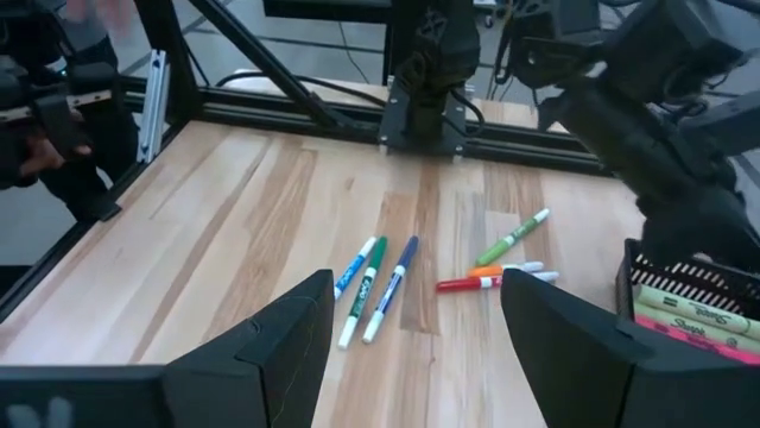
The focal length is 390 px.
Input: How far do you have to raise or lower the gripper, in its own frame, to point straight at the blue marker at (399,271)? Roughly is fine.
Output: Down 6 inches
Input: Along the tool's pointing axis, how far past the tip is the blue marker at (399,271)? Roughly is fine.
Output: Around 10 inches
